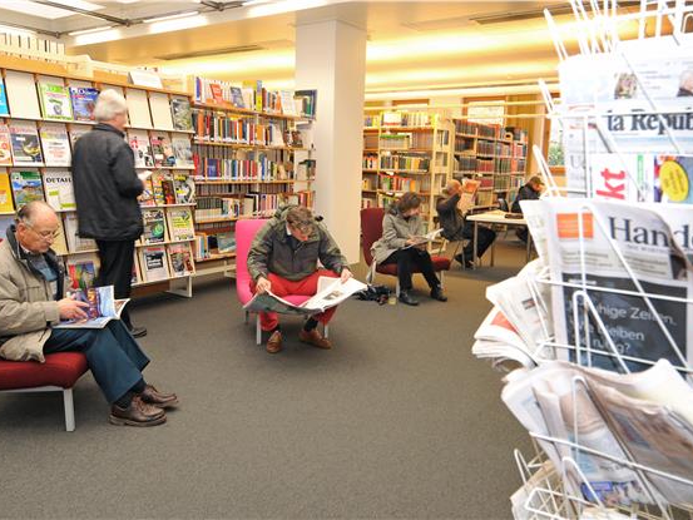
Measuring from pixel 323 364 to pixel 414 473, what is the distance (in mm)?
1387

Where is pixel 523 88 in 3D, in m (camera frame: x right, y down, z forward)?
(3.24, -3.15, 10.01)

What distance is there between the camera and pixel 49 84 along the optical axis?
4188 mm

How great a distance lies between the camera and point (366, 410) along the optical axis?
3014 mm

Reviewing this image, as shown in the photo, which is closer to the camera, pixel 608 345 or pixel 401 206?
pixel 608 345

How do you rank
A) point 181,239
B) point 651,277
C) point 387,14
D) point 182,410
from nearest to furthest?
point 651,277 < point 182,410 < point 181,239 < point 387,14

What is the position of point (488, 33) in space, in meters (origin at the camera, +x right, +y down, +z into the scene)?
(2.01, -3.22, 7.78)

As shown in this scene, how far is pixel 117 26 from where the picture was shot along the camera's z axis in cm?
845

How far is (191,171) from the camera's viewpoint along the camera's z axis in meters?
5.41

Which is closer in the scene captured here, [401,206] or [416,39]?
[401,206]

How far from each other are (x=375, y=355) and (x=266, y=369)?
0.79 m

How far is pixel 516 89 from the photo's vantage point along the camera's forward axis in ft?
32.5

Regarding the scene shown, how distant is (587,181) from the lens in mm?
846

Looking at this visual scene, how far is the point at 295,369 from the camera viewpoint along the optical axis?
3578 mm

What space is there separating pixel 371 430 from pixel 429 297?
9.73 ft

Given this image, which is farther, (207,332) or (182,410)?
(207,332)

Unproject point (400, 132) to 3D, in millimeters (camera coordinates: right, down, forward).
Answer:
(876, -2073, 8915)

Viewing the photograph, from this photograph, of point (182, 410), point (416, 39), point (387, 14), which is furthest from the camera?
point (416, 39)

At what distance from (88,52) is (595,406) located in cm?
1106

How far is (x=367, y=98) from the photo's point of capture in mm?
13537

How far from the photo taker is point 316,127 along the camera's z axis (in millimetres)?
6949

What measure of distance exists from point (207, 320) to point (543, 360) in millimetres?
4029

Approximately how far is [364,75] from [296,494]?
6.01 metres
